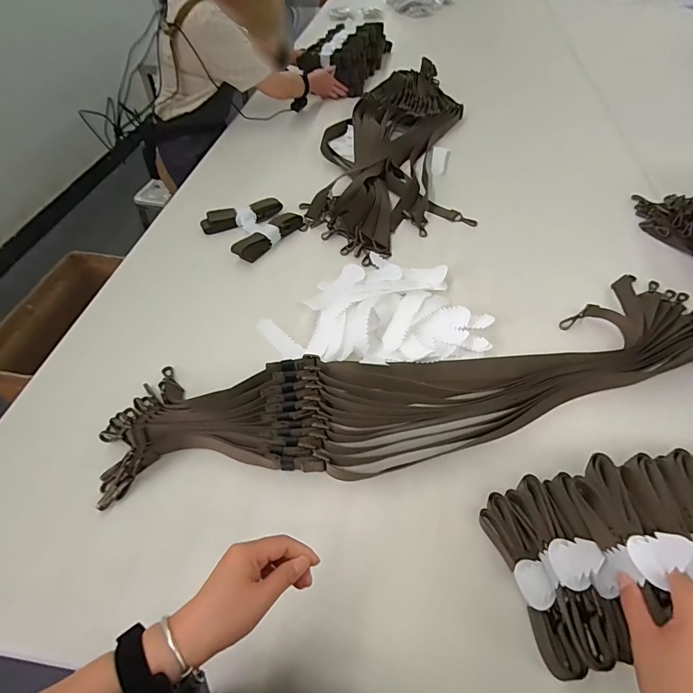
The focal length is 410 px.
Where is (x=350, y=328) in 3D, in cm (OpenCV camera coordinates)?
(0.7, -3.4, 76.9)

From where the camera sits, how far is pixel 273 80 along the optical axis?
4.329 feet

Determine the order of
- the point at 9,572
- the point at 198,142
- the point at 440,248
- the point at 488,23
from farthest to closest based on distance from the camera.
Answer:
the point at 488,23 > the point at 198,142 > the point at 440,248 > the point at 9,572

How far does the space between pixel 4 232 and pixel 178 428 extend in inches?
79.34

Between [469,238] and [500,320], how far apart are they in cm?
27.2

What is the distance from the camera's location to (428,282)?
86.1cm

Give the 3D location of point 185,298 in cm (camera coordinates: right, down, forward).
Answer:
(-32.4, -9.7, 82.9)

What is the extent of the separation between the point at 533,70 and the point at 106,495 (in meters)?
1.985

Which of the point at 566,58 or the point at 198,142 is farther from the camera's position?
the point at 566,58

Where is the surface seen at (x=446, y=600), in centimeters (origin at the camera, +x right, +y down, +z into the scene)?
(12.3, 31.2, 50.7)

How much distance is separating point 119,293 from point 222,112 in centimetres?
82.9

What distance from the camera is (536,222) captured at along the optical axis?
3.299 ft

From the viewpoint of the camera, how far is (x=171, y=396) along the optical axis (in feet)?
2.182

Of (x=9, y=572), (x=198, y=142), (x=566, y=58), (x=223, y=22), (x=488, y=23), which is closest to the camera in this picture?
(x=9, y=572)

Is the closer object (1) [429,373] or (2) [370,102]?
(1) [429,373]

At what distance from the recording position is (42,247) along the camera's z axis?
2276 mm

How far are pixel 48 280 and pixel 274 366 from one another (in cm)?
76.4

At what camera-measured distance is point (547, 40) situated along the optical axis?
187.5 cm

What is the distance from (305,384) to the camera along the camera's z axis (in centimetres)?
64.7

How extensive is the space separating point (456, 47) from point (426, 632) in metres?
2.242

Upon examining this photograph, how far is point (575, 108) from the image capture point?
1.361 metres

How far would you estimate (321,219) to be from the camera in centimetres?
102.6

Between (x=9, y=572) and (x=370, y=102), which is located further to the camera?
(x=370, y=102)
